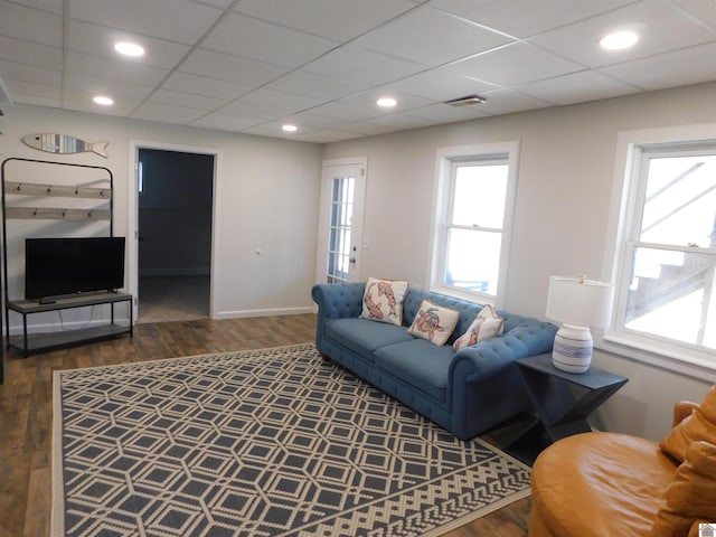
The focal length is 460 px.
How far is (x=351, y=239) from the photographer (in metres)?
5.90

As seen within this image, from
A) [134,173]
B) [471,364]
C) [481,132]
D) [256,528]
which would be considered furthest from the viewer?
[134,173]

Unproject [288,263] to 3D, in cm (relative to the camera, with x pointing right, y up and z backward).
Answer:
(-99, 7, -647)

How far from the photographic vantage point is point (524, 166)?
3.73 meters

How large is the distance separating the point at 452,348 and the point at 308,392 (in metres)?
1.23

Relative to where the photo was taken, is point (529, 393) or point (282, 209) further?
point (282, 209)

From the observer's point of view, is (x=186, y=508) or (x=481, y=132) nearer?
(x=186, y=508)

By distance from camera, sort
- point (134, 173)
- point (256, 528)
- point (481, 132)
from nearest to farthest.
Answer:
point (256, 528), point (481, 132), point (134, 173)

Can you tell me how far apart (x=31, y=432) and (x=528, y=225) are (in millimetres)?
3785

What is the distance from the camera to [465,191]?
4.46 metres

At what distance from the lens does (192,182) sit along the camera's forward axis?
30.4ft

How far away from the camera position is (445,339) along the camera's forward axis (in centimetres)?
382

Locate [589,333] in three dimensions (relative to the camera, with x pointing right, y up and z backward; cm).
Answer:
(143, -41, -284)

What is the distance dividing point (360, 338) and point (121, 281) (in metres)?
2.86

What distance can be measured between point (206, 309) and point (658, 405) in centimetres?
544

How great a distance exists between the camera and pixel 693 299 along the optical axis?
9.49ft

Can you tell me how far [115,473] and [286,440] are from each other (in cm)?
98

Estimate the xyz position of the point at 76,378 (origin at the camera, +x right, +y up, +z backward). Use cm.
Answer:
(-231, -90, -376)

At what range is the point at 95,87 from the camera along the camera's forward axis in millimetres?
3744

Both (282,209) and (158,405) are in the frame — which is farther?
(282,209)

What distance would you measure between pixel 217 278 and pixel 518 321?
12.9ft

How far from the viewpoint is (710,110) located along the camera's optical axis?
267cm

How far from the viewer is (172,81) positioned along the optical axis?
3408mm
